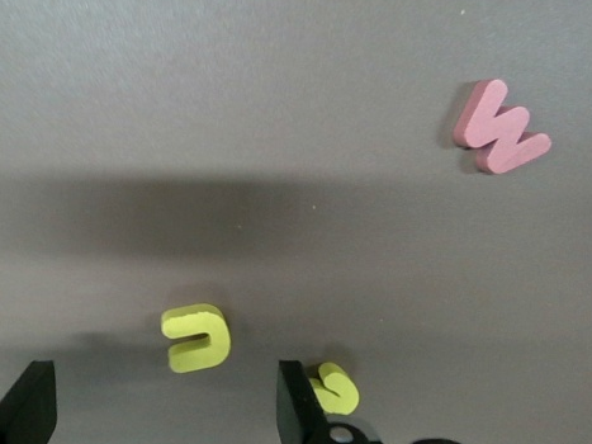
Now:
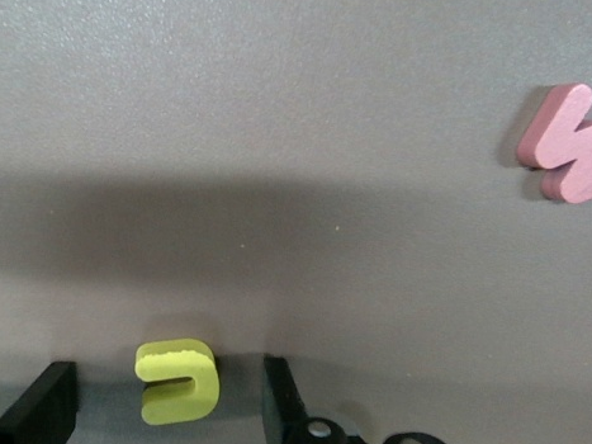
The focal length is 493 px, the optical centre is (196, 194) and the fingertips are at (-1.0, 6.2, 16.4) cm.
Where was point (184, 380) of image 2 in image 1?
[201, 336]
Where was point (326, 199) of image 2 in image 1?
[303, 185]
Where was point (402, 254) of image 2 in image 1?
[369, 224]
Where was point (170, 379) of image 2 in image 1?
[190, 336]
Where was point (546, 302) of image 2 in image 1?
[489, 254]
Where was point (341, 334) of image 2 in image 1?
[326, 292]
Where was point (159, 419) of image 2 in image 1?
[184, 368]
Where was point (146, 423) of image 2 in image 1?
[174, 371]
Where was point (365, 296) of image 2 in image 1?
[342, 260]
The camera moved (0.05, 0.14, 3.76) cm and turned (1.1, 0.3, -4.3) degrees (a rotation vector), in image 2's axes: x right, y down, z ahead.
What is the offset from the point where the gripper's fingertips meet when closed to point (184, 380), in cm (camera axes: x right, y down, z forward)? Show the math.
Same point in image 1: (201, 336)
Lens distortion: small
Corrected for the turn = (201, 336) rotated by (-1.1, -0.3, 4.3) degrees = (187, 346)
Shift in y = 346 − 380 = -34 px
Pixels from centre = 346 − 194 = 152 px
Depth = (focal length × move down − pixels from centre × move ahead) ÷ shift = (493 × 0.14 − 152 × 3.76) ÷ (-34) = (69.02 − 571.52) ÷ (-34) = -502.5 ÷ (-34) = 14.8 cm
Right of the camera = (x − centre x) × depth ÷ focal length = (184 − 196) × 14.8 ÷ 493 = -0.4 cm
Down from the camera = (y − centre y) × depth ÷ focal length = (380 − 194) × 14.8 ÷ 493 = 5.6 cm
From the fingertips = (right, down, depth) − fingertips = (-0.4, 5.6, 14.8) − (-1.0, 6.2, 16.4) = (0.6, -0.6, -1.6) cm
Would closing now pinch that exact spot? yes
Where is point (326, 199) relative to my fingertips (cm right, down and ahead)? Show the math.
Same point in image 1: (303, 185)
Lens distortion: small
Corrected for the turn = (303, 185) rotated by (-1.1, -0.3, 4.3) degrees = (300, 202)
Shift in x = 300 − 326 = -26 px
Pixels from centre = 300 − 196 = 104 px
Depth = (focal length × move right − pixels from centre × move ahead) ÷ shift = (493 × 0.05 − 104 × 3.76) ÷ (-26) = (24.65 − 391.04) ÷ (-26) = -366.39 ÷ (-26) = 14.1 cm
Right of the camera = (x − centre x) × depth ÷ focal length = (326 − 196) × 14.1 ÷ 493 = 3.7 cm
Down from the camera = (y − centre y) × depth ÷ focal length = (199 − 194) × 14.1 ÷ 493 = 0.1 cm
From the fingertips = (right, down, depth) − fingertips = (3.7, 0.1, 14.1) − (-1.0, 6.2, 16.4) = (4.7, -6.1, -2.3) cm
Would closing now pinch that exact spot? no
